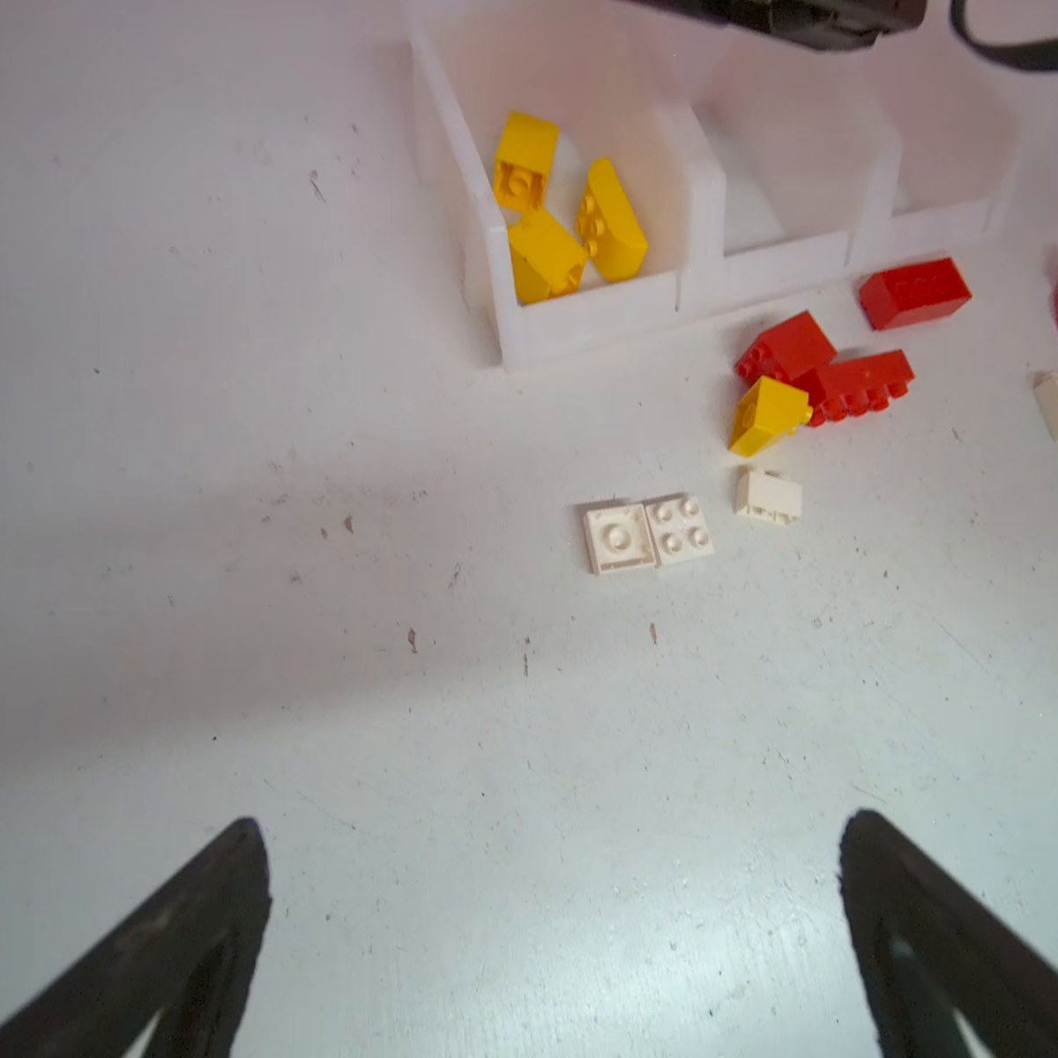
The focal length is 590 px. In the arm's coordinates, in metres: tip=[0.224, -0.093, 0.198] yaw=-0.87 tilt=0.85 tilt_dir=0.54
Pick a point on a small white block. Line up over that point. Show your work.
Small white block: at (768, 497)
Going straight down, the gripper lands at: (465, 796)
Error right in the image ≈ 0.160 m
Error up in the image ≈ 0.141 m
Image right, in the arm's axes = (cos(yaw), sin(yaw)) = (cos(-0.87), sin(-0.87)) = (0.645, -0.764)
Image up, in the arm's axes = (-sin(yaw), cos(yaw)) = (0.764, 0.645)
Move = error right × image right + error up × image up = 0.160 × (0.645, -0.764) + 0.141 × (0.764, 0.645) = (0.211, -0.031) m
Target = tip + move = (0.224, -0.093) + (0.211, -0.031) = (0.435, -0.124) m
Distance to move = √(0.211² + (-0.031)²) = 0.213 m
Lined up to begin with (within 0.02 m)? 0.213 ≥ 0.02, so no
